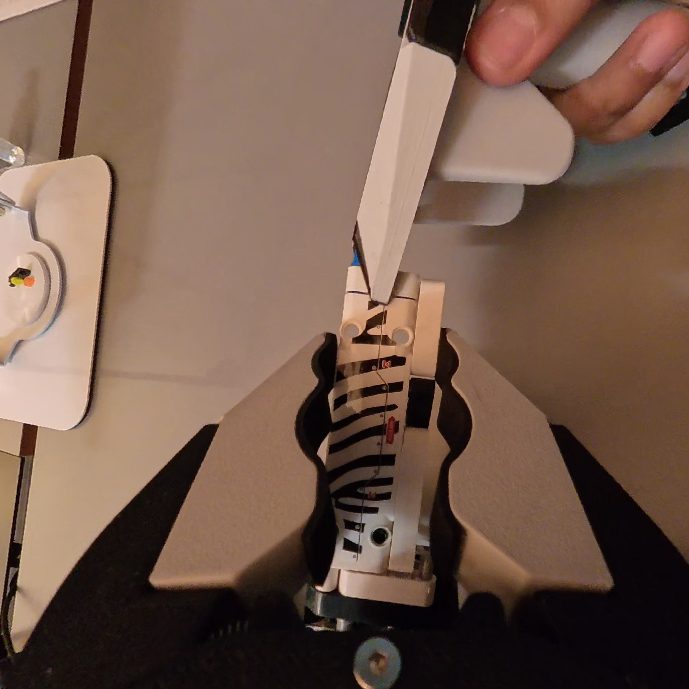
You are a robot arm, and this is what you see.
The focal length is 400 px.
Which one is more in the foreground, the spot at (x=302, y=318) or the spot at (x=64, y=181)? the spot at (x=302, y=318)
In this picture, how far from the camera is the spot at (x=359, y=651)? roughly 0.047 metres
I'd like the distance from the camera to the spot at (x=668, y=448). roughly 0.163 metres
